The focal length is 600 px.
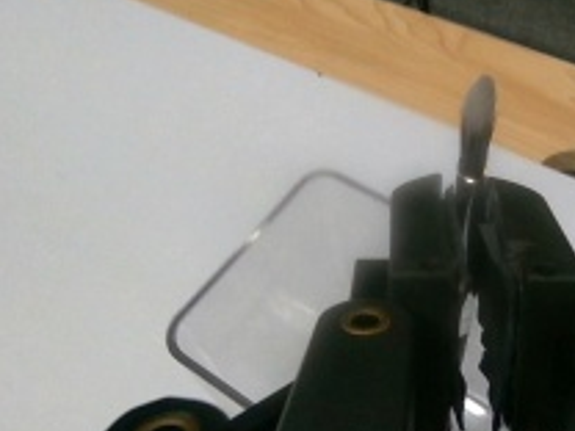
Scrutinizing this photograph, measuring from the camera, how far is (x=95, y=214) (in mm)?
308

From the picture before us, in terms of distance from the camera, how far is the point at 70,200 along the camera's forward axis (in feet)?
1.038

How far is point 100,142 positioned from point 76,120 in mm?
25

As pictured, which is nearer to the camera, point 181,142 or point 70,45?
point 181,142

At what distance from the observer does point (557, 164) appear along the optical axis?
0.297 m

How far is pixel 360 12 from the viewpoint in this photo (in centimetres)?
39.7

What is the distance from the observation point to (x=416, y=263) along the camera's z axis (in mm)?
78

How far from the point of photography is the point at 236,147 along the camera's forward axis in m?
0.317

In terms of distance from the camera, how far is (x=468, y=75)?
34.5 cm

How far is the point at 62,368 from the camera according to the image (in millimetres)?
263

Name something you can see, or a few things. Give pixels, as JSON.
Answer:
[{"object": "thin metal utensil", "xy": [476, 120]}]

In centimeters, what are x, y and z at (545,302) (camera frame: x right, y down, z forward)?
(3.2, 1.1, 7.1)

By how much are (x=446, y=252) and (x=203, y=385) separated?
186mm

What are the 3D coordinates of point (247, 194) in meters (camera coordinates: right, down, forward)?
(-0.018, -0.010, 0.297)

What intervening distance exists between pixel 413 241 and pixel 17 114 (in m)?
0.327

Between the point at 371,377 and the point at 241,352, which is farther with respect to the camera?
the point at 241,352

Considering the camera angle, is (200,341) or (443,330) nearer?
(443,330)

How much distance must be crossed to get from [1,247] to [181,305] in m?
0.096
